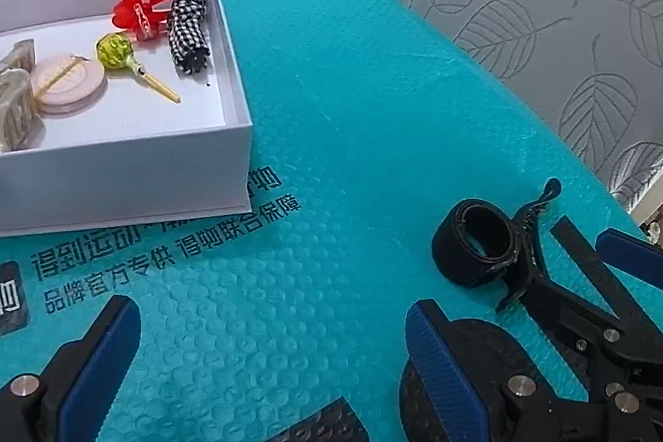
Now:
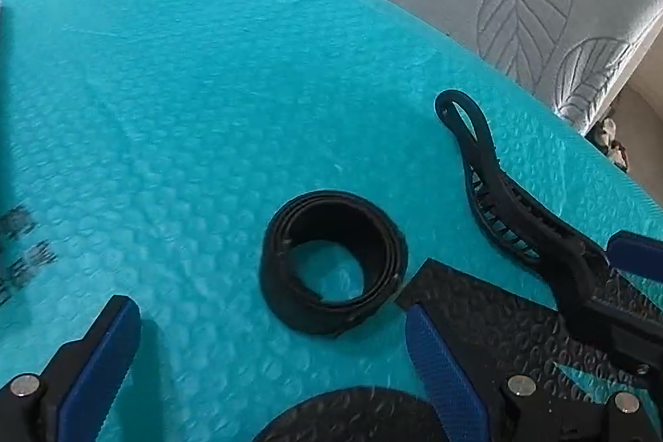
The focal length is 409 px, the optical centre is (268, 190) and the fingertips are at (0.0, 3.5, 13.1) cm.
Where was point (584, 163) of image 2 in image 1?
[619, 224]
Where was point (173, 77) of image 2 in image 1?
[365, 110]
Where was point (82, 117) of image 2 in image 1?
[307, 119]
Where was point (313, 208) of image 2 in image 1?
[474, 208]
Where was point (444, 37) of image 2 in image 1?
[540, 121]
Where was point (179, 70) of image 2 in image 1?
[369, 107]
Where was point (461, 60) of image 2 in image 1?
[551, 142]
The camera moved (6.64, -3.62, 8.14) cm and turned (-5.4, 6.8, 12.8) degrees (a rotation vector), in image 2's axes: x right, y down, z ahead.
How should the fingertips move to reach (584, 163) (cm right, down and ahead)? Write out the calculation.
In image 1: (619, 224)
Lens distortion: too large to triangulate
Estimated depth ≈ 16.6 cm
Right of the camera ≈ 16.5 cm
Down from the camera ≈ -1.4 cm
From the fingertips = (right, down, depth) - fingertips = (16.5, -1.4, 16.6) - (0.0, 3.5, 13.1) = (16.5, -4.9, 3.5) cm
Would the fingertips close on that exact spot? no
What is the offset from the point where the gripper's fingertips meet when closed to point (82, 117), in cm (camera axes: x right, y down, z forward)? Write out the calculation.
In image 1: (307, 119)
Lens distortion: too large to triangulate
Estimated depth ≈ 17.0 cm
Right of the camera ≈ -8.5 cm
Down from the camera ≈ -3.3 cm
From the fingertips = (right, down, depth) - fingertips = (-8.5, -3.3, 17.0) - (0.0, 3.5, 13.1) = (-8.5, -6.8, 3.9) cm
Would the fingertips close on that exact spot? no
